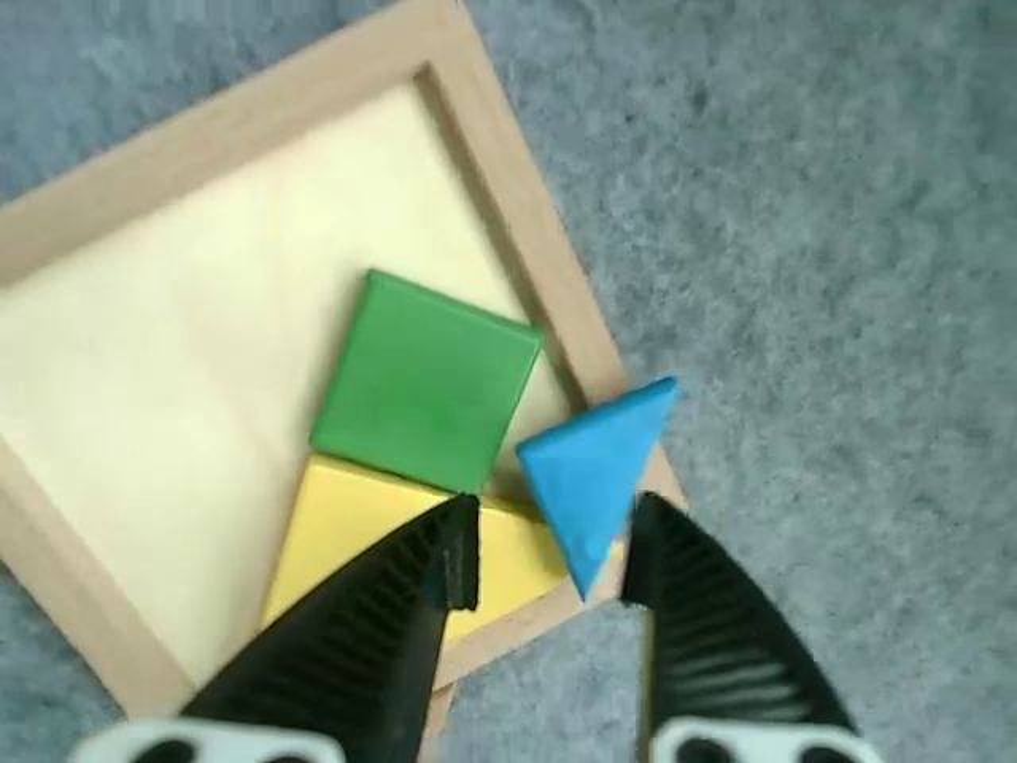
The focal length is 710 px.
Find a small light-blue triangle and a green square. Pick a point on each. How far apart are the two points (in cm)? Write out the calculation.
Small light-blue triangle: pixel (583, 464), depth ~ 13.7 cm
Green square: pixel (433, 372), depth ~ 13.5 cm
Difference in the image plane ~ 3.4 cm
Depth difference = 13.7 - 13.5 = 0.2 cm
Straight-line distance = sqrt(difference in the image plane**2 + depth difference**2) = sqrt(3.4**2 + 0.2**2) = 3.4 cm
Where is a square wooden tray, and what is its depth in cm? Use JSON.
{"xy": [181, 274], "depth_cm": 13.2}
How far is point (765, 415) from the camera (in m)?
0.161
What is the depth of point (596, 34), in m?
0.135
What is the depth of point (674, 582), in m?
0.100
